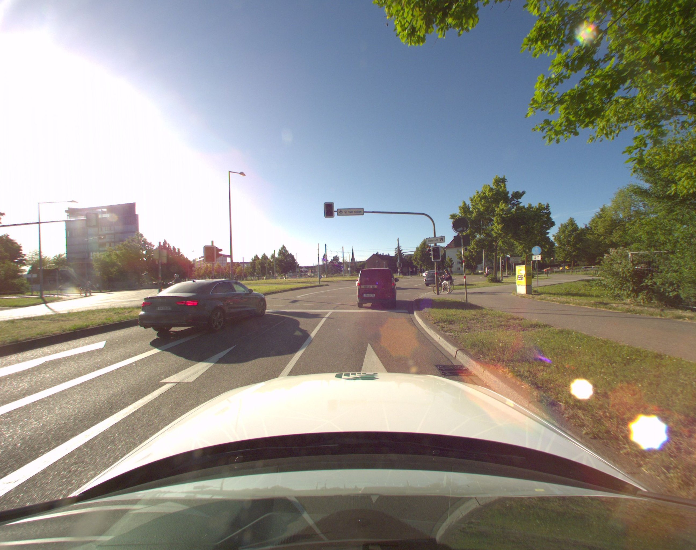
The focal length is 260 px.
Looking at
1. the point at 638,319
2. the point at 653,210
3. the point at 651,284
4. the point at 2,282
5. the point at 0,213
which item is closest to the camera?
the point at 638,319

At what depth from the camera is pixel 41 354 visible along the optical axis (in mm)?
5110

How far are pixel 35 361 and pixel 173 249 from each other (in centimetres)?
7939

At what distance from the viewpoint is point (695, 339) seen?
4.62 meters

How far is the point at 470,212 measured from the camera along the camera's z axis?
83.4 feet

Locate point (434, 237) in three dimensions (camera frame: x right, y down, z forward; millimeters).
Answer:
(5293, -2308, 16897)

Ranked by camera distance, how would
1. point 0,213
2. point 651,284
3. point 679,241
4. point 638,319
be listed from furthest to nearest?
1. point 0,213
2. point 651,284
3. point 679,241
4. point 638,319

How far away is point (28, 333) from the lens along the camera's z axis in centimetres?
630

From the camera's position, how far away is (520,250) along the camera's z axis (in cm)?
3100

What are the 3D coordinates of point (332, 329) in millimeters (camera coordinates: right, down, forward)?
(-558, 1530, 7196)

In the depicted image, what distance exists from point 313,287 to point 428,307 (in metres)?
19.3

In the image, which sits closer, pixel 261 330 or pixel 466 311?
pixel 261 330

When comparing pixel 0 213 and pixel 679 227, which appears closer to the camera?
pixel 679 227

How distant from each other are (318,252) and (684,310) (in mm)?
27116

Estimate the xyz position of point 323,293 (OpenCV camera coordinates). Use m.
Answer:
(-2.20, 1.48, 19.39)

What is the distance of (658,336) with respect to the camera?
4.86 meters

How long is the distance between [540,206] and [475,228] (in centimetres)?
1207

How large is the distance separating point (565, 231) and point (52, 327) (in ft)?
201

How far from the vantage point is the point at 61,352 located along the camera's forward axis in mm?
5231

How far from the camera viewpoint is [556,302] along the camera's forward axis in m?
10.2

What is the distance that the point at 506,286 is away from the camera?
19664mm

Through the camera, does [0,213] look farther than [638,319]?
Yes

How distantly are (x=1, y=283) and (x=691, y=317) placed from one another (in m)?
84.3
